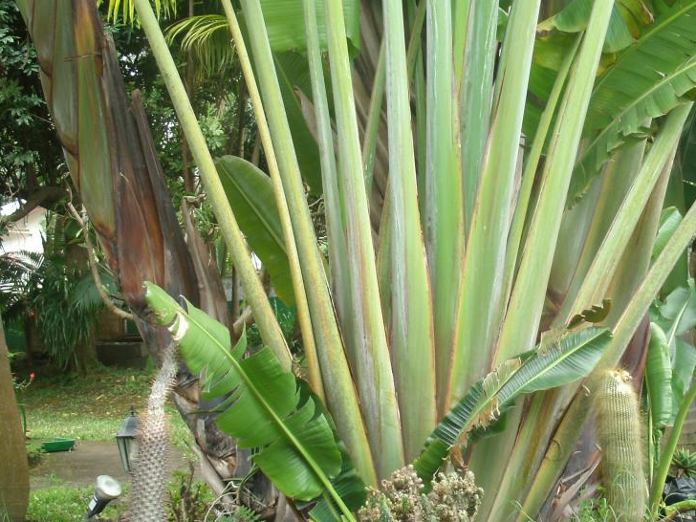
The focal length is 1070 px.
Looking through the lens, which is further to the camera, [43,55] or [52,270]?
[52,270]

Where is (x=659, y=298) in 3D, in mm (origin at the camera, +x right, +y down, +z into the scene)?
(1966, 235, 6613)

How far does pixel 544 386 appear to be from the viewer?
173 inches

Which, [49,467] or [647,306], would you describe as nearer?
[647,306]

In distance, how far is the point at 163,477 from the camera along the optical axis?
424cm

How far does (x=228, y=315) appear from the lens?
20.3 feet

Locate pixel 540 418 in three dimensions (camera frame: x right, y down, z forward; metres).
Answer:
(0.91, 0.74, 4.94)

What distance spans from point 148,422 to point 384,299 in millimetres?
1495

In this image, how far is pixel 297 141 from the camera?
641 centimetres

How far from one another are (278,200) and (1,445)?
3757mm

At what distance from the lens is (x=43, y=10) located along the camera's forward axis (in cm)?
603

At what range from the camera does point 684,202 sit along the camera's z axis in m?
7.46

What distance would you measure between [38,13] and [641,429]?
3.87m

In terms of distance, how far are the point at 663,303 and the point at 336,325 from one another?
102 inches

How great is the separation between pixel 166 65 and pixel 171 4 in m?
5.99

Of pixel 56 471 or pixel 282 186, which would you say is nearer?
pixel 282 186

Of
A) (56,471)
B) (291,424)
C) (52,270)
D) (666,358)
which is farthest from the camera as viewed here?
(52,270)

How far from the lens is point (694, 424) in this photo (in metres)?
9.15

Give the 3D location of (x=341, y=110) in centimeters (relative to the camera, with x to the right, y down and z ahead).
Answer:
(-2, -68, 489)

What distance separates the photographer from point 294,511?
4989 millimetres

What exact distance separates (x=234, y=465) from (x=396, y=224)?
6.51ft

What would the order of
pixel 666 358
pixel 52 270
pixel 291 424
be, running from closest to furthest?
pixel 291 424, pixel 666 358, pixel 52 270

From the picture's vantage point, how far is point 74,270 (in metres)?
18.7
